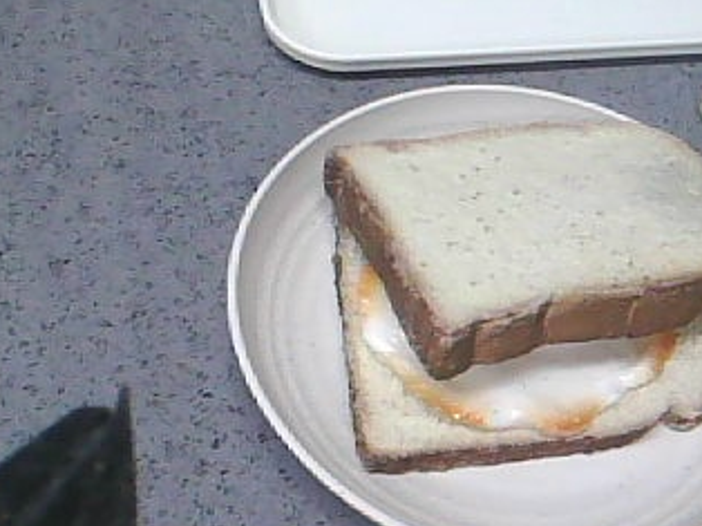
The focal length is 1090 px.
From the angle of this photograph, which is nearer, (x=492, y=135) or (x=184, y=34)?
(x=492, y=135)

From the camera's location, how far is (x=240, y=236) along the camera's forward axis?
1.228ft

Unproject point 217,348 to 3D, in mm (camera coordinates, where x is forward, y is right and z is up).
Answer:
(380, -45, -29)

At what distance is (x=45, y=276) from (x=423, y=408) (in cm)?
14.1

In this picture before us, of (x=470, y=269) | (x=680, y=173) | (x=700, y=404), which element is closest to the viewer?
(x=470, y=269)

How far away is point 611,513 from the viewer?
347 mm

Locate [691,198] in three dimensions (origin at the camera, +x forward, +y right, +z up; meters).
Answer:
(0.376, 0.120, 0.023)

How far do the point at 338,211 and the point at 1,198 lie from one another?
124mm

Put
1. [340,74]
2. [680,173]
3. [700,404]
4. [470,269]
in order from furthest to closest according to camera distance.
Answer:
[340,74] → [680,173] → [700,404] → [470,269]

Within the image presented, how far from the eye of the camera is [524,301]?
32.4cm

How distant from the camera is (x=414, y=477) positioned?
0.35m

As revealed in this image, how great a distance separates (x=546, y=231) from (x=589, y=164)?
49 millimetres

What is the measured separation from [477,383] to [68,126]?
19.5cm

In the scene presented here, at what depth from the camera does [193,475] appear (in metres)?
0.35

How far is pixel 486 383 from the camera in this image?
349 mm

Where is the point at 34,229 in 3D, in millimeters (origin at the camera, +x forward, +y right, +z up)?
(403, -112, 12)

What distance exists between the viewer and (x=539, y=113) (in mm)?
431

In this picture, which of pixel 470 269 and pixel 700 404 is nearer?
pixel 470 269

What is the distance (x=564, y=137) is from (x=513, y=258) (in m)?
0.08

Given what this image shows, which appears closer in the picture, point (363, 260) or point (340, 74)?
point (363, 260)

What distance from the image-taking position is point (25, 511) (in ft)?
0.28

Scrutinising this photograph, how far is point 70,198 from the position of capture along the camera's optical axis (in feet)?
1.36

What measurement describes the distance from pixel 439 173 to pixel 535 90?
75 mm
